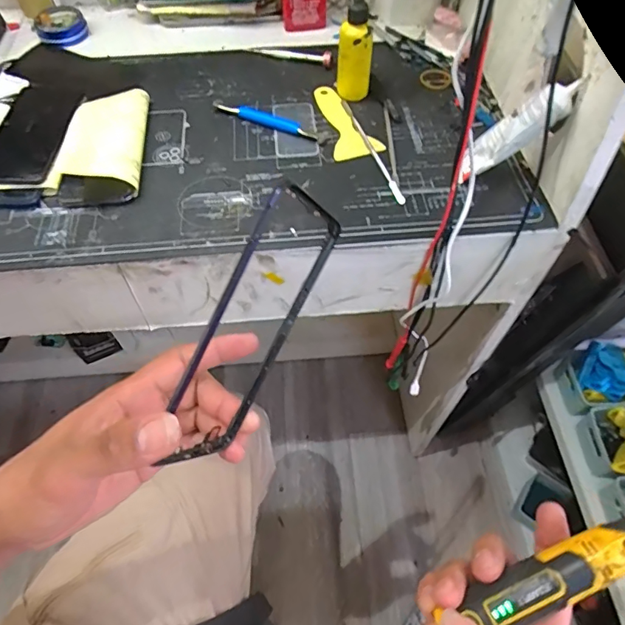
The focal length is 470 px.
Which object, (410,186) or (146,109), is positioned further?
(146,109)

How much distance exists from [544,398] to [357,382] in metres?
0.437

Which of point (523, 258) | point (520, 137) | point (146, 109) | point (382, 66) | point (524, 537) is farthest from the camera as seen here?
point (524, 537)

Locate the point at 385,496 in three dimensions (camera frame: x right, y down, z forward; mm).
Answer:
(161, 408, 1047)

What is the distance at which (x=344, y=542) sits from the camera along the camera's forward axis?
997 millimetres

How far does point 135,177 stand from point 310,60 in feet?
0.891

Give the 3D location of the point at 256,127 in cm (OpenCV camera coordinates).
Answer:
(-6.3, -20.6, 52.4)

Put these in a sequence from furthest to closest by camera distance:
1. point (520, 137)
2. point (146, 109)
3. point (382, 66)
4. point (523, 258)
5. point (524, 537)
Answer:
1. point (524, 537)
2. point (382, 66)
3. point (146, 109)
4. point (523, 258)
5. point (520, 137)

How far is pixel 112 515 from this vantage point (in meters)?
0.496

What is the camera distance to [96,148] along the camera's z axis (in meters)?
0.461

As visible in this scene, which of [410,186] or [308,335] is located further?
[308,335]

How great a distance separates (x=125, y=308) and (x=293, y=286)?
0.175 metres

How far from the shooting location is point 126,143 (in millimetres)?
469

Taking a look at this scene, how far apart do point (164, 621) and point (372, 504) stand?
0.667 meters

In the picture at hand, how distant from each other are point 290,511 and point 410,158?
823 millimetres

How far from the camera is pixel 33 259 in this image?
42.4 centimetres

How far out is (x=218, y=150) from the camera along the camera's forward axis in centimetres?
50.6

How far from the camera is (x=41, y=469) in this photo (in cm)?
22.9

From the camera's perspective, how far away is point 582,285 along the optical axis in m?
0.634

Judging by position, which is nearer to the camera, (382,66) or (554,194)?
(554,194)

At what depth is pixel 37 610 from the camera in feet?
1.412

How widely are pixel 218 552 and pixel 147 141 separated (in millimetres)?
445

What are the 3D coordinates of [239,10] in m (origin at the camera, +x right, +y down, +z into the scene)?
(-0.095, -0.395, 0.616)
